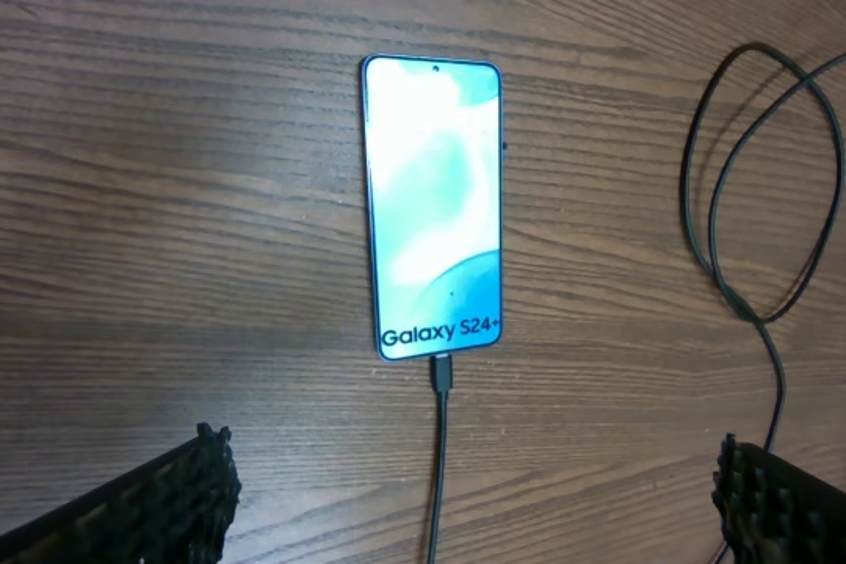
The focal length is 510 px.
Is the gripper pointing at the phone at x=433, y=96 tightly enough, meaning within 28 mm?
No.

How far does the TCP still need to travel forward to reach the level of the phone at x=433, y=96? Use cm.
20.5 cm.

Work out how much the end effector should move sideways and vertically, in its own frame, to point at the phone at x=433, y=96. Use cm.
2.4 cm left, then 4.3 cm up.

